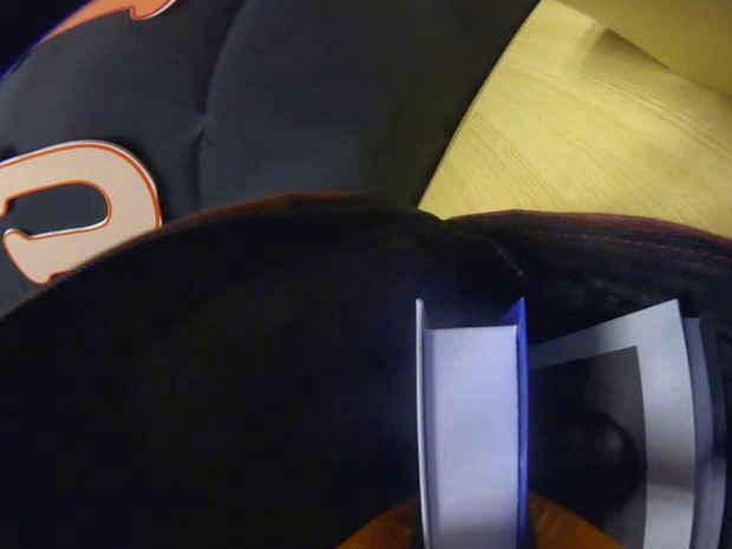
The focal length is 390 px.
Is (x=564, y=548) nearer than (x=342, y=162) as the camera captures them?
Yes

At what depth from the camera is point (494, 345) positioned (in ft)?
0.398

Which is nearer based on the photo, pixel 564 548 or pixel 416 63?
pixel 564 548

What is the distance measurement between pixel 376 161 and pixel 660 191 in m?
0.354

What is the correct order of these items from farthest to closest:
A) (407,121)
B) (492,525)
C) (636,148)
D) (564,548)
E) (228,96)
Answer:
(407,121) → (228,96) → (636,148) → (492,525) → (564,548)

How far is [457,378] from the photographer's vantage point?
0.120 m

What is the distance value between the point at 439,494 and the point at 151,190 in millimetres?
483

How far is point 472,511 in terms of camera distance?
10.0cm

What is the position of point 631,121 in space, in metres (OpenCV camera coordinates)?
(0.177, -0.139, 0.207)

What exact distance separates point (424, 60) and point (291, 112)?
0.533ft

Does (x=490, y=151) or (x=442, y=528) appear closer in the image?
(x=442, y=528)

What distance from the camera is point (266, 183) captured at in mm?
474

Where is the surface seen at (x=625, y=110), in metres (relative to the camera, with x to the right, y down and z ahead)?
(0.177, -0.151, 0.212)

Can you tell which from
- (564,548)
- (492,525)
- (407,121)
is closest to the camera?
(564,548)

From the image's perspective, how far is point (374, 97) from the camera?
0.400m

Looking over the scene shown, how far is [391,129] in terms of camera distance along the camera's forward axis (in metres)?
0.442

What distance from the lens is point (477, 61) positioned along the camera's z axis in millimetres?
396

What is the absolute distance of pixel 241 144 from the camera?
0.410 m

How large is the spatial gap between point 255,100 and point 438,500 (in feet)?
1.402

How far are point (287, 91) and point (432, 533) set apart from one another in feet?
1.434

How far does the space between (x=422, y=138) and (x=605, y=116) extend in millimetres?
266

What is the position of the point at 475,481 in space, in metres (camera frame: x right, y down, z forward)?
(0.033, 0.077, 0.105)

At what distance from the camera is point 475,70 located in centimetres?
40.4
